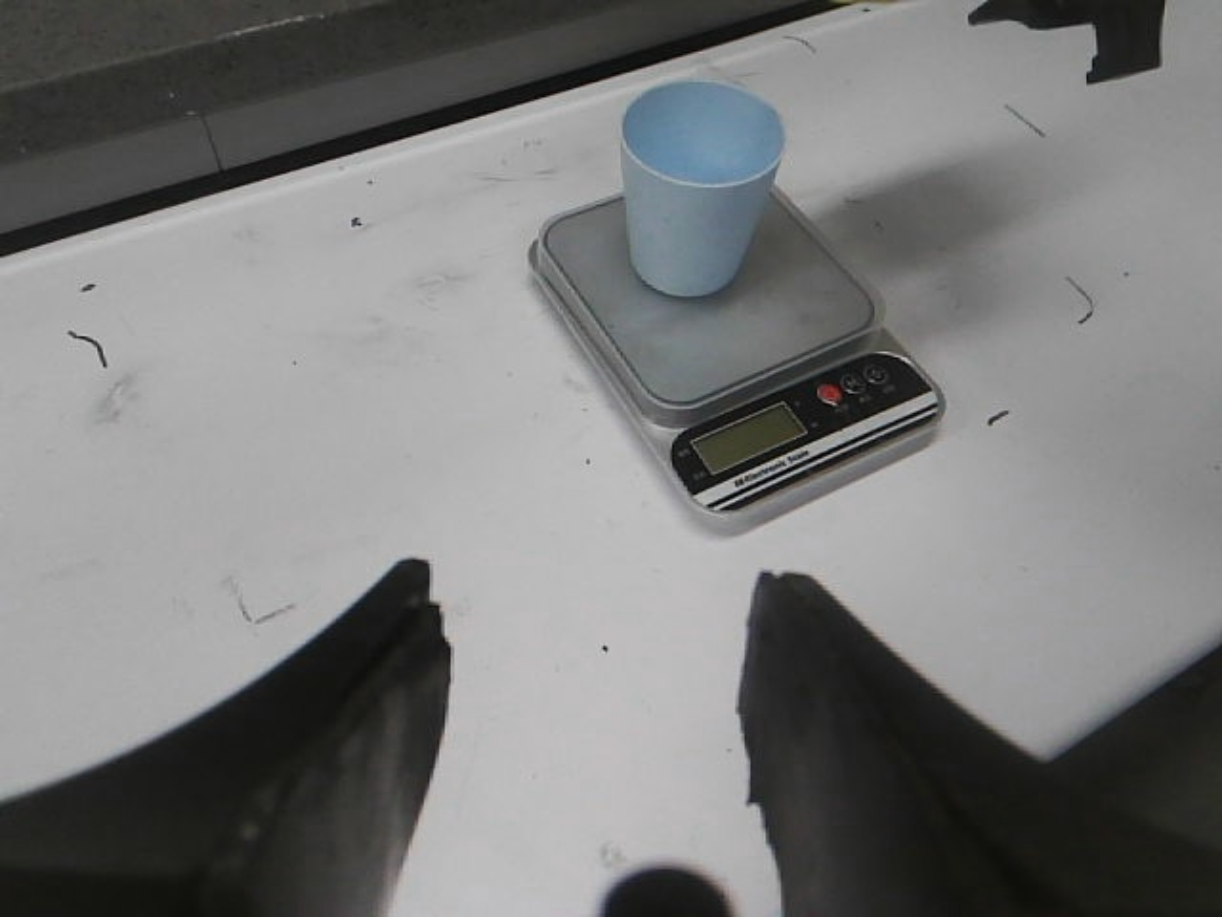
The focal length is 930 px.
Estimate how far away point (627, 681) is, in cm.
39.5
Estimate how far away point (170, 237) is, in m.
0.54
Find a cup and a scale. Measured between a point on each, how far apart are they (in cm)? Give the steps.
Cup: pixel (701, 144), depth: about 45.8 cm
Scale: pixel (770, 390), depth: about 46.1 cm
Difference across the image: about 12.5 cm
Depth difference = 46.1 - 45.8 = 0.3 cm
Distance = sqrt(difference across the image^2 + depth difference^2) = sqrt(12.5^2 + 0.3^2) = 12.5 cm
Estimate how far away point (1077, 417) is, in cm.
48.8
